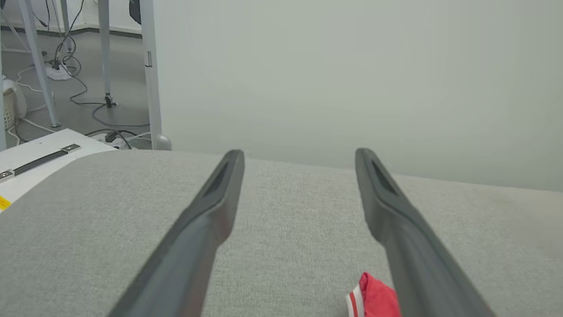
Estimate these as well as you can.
### Roughly how far is pixel <510, 134> from pixel <474, 198> in the actual scene in inches? No need to be exact. Format: JSON
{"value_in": 12}

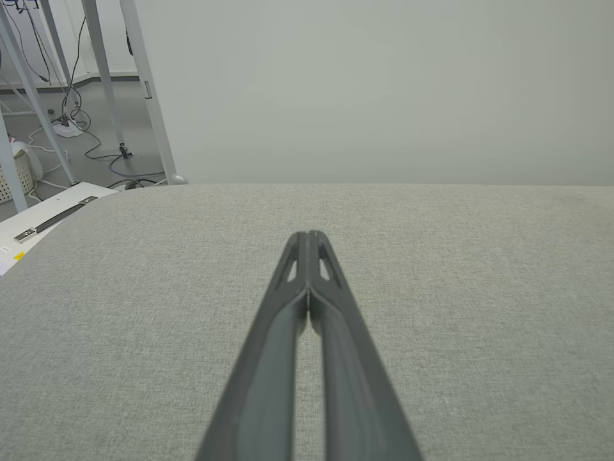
### Roughly how far is pixel <560, 394> from pixel <442, 436> in the actual scene in inches? No need to be exact. Format: JSON
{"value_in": 3}

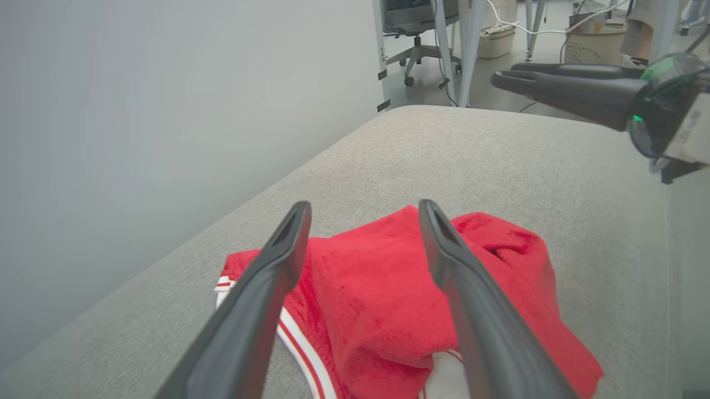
### Roughly how far is pixel <344, 185> from pixel <138, 373> in the actual scene in inches? No need to be exact. Format: JSON
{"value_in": 11}

